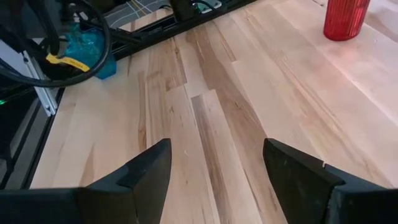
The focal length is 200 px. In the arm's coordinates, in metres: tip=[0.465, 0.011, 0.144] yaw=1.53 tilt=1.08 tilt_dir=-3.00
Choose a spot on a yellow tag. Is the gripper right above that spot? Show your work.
Yellow tag: at (65, 61)
Going straight down, the gripper lands at: (256, 212)
Offset right in the picture ≈ -0.329 m
Offset up in the picture ≈ 0.288 m
Picture right, in the arm's axes = (cos(yaw), sin(yaw)) = (cos(1.53), sin(1.53)) = (0.041, 0.999)
Picture up, in the arm's axes = (-sin(yaw), cos(yaw)) = (-0.999, 0.041)
Move = offset right · picture right + offset up · picture up = -0.329 · (0.041, 0.999) + 0.288 · (-0.999, 0.041) = (-0.301, -0.317) m
Goal = tip + move = (0.465, 0.011) + (-0.301, -0.317) = (0.164, -0.306) m
Distance to move = √((-0.301)² + (-0.317)²) = 0.437 m
Lined up (within 0.02 m)? 0.437 ≥ 0.02, so no
